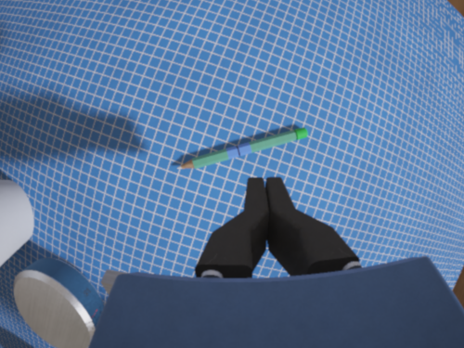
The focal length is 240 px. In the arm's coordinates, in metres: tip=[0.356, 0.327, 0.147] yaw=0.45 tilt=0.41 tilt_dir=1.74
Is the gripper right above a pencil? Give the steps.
Pencil: at (245, 148)
Where the gripper would land: (244, 179)
Error right in the image ≈ -0.001 m
Error up in the image ≈ 0.021 m
Image right, in the arm's axes = (cos(yaw), sin(yaw)) = (cos(0.45), sin(0.45)) = (0.900, 0.435)
Image up, in the arm's axes = (-sin(yaw), cos(yaw)) = (-0.435, 0.900)
Move = error right × image right + error up × image up = -0.001 × (0.900, 0.435) + 0.021 × (-0.435, 0.900) = (-0.010, 0.018) m
Goal = tip + move = (0.356, 0.327) + (-0.010, 0.018) = (0.346, 0.345) m
Distance to move = √((-0.010)² + 0.018²) = 0.021 m
Lined up (within 0.02 m)? 0.021 ≥ 0.02, so no
